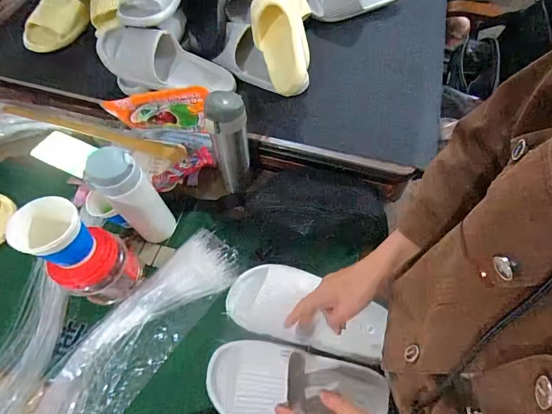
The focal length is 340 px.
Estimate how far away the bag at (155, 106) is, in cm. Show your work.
Endpoints: (100, 104), (204, 108)
True size ≈ 17.8 cm
Size in the image = √((204 − 100)² + (108 − 104)²) = 104 px
Depth = focal length × true size / size in the image = 340 × 17.8 / 104 = 58.2 cm
